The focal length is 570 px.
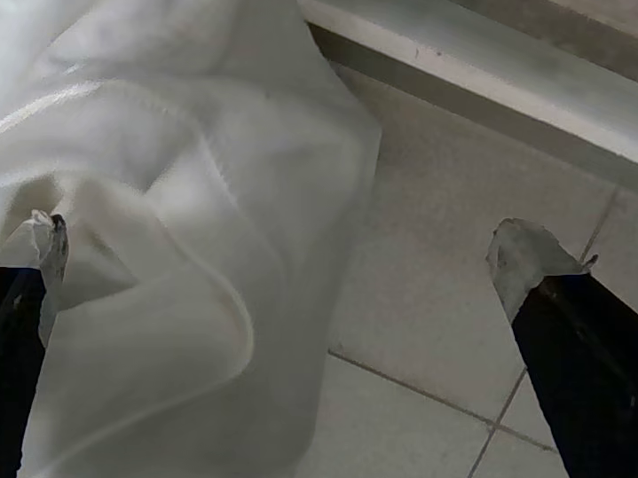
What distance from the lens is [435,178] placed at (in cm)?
52.1

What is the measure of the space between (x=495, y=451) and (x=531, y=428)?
3.8cm

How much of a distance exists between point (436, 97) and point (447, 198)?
0.283ft

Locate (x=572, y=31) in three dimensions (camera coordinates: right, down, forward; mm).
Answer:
(102, -85, 255)

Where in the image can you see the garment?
(124, 323)

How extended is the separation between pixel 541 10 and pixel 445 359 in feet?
1.160

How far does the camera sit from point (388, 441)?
1.793 feet

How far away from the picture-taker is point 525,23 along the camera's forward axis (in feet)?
0.864

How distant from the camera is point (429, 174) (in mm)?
521

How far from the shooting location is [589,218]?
1.729 ft

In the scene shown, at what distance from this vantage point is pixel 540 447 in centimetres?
55.0

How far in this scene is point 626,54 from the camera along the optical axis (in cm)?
25.8

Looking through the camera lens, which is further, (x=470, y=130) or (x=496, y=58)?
(x=470, y=130)

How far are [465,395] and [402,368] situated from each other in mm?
61

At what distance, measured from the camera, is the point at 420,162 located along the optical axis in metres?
0.520

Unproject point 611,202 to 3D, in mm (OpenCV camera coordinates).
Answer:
(242, -30, 526)

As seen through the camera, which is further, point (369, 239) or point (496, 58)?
point (369, 239)
